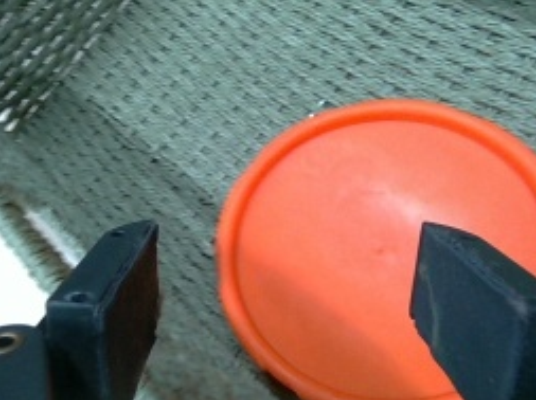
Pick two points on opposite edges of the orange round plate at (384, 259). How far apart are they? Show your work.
Real span ~ 14.4 cm
Opposite edges: (274, 376), (511, 134)
Span in the image = sqrt((511 - 274)**2 + (376 - 134)**2) = 339 px
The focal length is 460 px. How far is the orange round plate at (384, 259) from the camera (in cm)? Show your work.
Distance from the camera = focal length * real span / span in the image = 460 * 14.4 / 339 = 19.5 cm
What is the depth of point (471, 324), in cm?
7.9
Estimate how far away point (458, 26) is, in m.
0.245
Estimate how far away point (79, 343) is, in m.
0.068
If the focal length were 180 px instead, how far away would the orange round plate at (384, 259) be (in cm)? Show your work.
Distance from the camera = focal length * real span / span in the image = 180 * 14.4 / 339 = 7.6 cm
